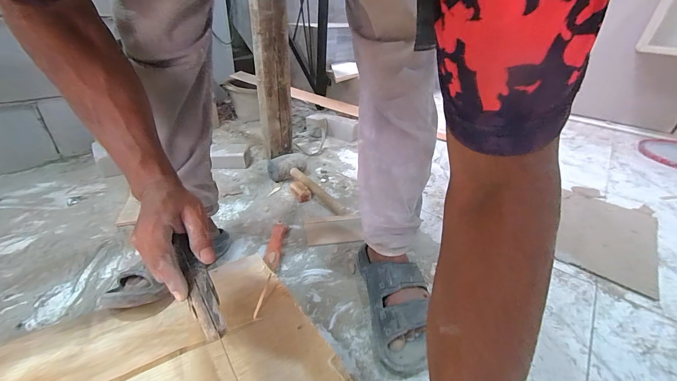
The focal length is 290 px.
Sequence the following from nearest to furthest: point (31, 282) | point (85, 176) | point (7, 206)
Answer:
point (31, 282), point (7, 206), point (85, 176)

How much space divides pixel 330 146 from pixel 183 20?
0.736m

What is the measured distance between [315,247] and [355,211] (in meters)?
0.172

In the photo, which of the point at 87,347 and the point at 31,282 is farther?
the point at 31,282

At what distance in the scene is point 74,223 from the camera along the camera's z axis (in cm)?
68.6

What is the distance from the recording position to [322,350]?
15.15 inches

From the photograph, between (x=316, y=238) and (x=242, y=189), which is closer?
(x=316, y=238)

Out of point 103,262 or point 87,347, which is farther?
point 103,262

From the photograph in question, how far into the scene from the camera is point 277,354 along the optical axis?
0.382 metres

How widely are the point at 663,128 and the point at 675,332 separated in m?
1.292

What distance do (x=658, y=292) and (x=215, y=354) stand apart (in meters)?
0.826

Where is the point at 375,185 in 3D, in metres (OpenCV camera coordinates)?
(0.062, -0.009, 0.495)

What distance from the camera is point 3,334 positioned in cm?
45.2

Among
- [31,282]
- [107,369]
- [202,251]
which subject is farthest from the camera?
[31,282]

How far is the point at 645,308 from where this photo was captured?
551 millimetres

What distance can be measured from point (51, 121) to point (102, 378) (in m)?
0.869

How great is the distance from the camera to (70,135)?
893 mm

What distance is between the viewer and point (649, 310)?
0.552 m

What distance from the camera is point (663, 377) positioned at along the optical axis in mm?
450

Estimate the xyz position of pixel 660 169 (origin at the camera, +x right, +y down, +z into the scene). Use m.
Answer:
(1.145, -0.073, 1.045)

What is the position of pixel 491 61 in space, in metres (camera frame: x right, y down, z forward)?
(0.078, -0.066, 0.149)

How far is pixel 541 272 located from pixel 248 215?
0.670 meters

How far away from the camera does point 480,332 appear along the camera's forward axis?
0.613ft
